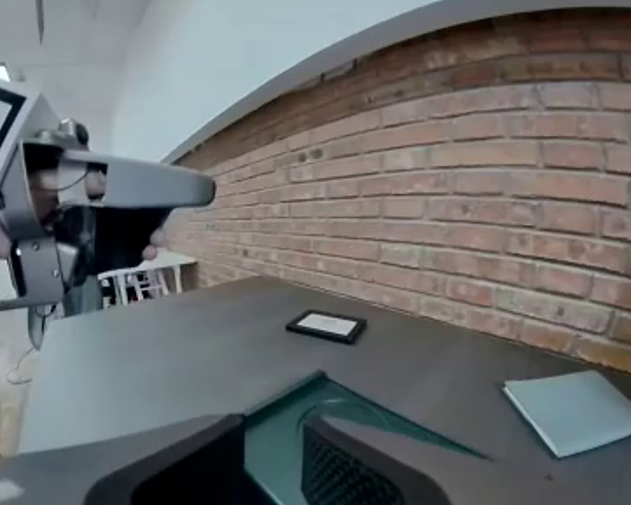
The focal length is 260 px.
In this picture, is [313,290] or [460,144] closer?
[460,144]

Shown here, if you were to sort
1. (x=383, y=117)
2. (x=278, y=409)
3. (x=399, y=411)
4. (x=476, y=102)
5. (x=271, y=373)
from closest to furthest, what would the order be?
(x=278, y=409), (x=399, y=411), (x=271, y=373), (x=476, y=102), (x=383, y=117)

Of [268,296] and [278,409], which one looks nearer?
[278,409]

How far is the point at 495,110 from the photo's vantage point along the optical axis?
18.53 inches

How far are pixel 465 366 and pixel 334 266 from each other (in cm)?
47.4

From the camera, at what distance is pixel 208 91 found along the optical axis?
981mm

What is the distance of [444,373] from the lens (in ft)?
1.284

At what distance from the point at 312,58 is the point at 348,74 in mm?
123

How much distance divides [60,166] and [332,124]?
0.740 meters

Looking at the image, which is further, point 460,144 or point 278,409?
point 460,144

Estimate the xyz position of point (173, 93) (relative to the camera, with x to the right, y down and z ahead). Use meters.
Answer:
(-0.754, -0.920, 1.256)

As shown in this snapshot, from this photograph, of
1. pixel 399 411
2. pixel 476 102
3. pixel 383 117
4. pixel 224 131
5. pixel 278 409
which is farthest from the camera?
pixel 224 131

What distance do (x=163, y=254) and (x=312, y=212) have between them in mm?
1468

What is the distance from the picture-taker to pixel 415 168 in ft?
2.001

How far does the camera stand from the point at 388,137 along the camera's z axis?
643 millimetres

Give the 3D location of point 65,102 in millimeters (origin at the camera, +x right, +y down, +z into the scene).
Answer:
(-2924, -1989, 2191)

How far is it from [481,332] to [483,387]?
20.9 cm

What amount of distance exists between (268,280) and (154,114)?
1.503 meters

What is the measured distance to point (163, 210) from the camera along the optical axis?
0.187 meters

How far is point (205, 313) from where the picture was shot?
0.643 meters

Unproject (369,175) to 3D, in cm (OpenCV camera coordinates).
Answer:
(14.4, -20.3, 69.6)

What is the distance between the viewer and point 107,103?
2547 millimetres

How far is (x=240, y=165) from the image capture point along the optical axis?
1114 millimetres
